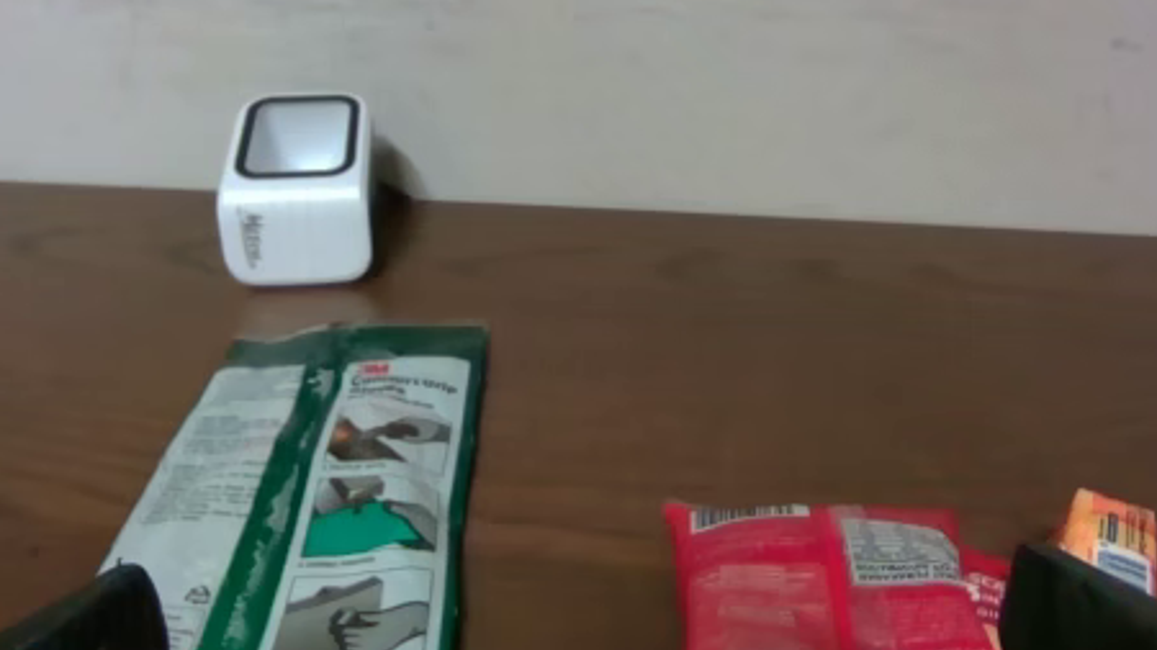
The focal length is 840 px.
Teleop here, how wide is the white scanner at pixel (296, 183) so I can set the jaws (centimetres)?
8.6
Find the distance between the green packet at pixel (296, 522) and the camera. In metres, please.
0.320
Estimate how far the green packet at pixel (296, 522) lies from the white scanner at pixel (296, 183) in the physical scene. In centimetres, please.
22.7
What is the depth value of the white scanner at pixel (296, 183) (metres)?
0.476
